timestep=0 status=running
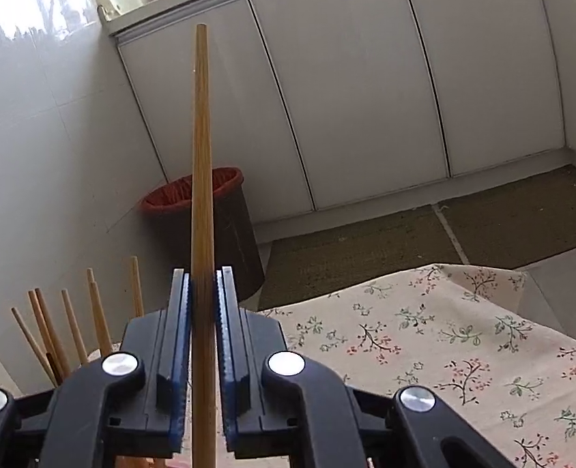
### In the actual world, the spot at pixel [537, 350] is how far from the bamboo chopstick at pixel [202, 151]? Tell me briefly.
My estimate is 0.363 metres.

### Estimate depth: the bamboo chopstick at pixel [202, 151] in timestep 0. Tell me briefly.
0.132 metres.

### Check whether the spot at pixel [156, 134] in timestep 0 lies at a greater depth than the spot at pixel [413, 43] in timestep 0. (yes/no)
yes

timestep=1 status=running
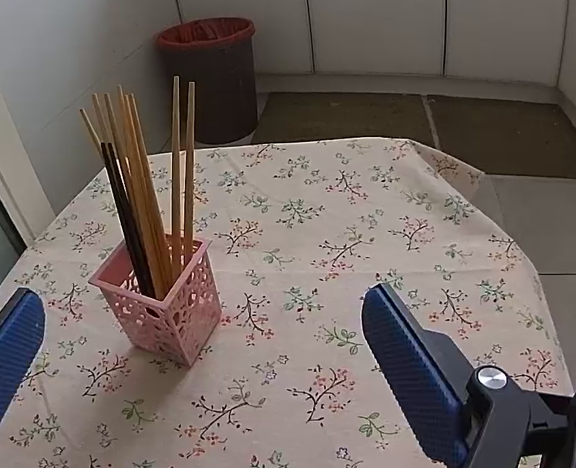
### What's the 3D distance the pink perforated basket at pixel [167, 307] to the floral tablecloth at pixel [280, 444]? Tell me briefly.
That's roughly 0.144 metres.

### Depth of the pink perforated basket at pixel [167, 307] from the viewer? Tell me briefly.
Estimated at 0.297 metres.

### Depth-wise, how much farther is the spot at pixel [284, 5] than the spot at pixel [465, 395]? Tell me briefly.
I'd say 0.990 metres.

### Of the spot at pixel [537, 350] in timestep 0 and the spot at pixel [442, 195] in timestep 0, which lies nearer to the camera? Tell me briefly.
The closer one is the spot at pixel [537, 350] in timestep 0.

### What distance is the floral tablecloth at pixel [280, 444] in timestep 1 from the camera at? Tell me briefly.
It's 0.310 metres away.

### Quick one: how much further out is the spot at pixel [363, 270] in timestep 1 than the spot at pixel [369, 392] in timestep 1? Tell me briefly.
It's 0.099 metres farther away.

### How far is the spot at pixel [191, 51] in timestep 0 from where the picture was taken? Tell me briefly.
Roughly 1.015 metres.

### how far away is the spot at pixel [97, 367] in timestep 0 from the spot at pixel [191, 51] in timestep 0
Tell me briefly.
Around 1.089 metres.

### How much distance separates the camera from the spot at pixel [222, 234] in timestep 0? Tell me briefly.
The depth is 0.967 metres.

